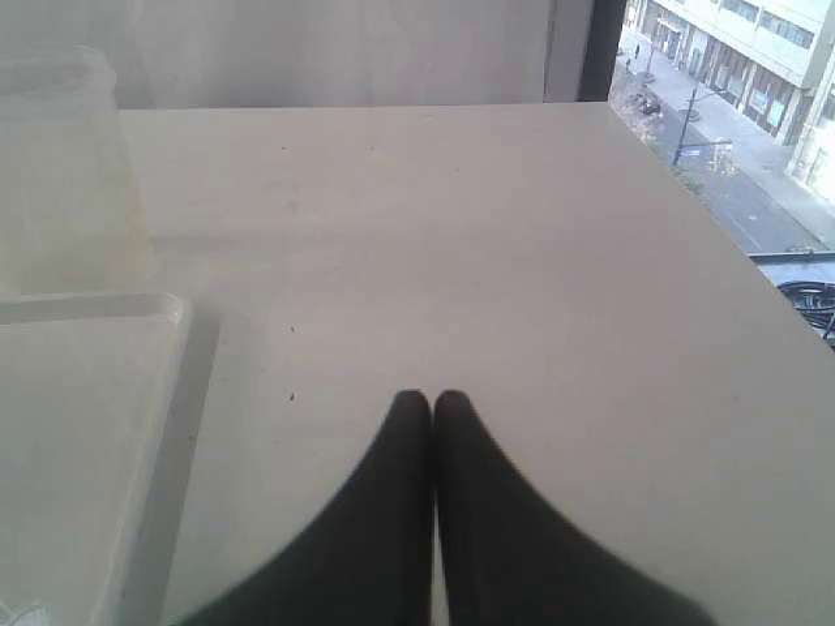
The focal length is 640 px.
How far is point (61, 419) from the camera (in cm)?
34.3
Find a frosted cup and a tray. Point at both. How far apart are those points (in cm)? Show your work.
Frosted cup: at (59, 170), depth ≈ 38.2 cm
Tray: at (81, 431), depth ≈ 33.7 cm
Difference across the image ≈ 14.8 cm
Depth difference = 38.2 - 33.7 = 4.5 cm
Distance = √(difference across the image² + depth difference²) = √(14.8² + 4.5²) = 15.5 cm
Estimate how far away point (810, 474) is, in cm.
32.3
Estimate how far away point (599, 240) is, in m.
0.513
